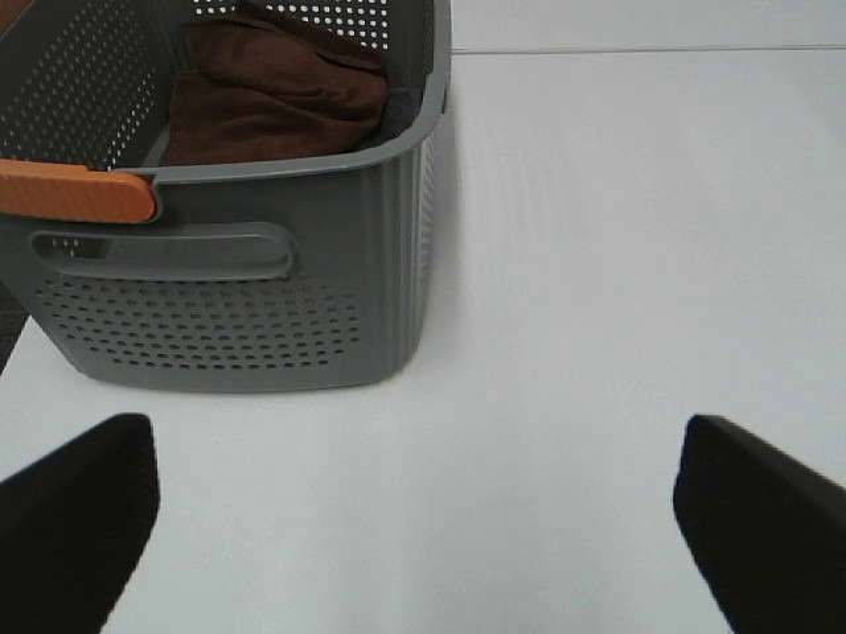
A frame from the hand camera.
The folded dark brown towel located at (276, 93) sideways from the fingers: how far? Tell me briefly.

4.0 in to the left, approximately.

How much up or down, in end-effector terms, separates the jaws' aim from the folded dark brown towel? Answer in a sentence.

Shift 1.4 in up to line up.

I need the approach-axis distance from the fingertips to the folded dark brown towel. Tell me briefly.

Roughly 15.9 in.

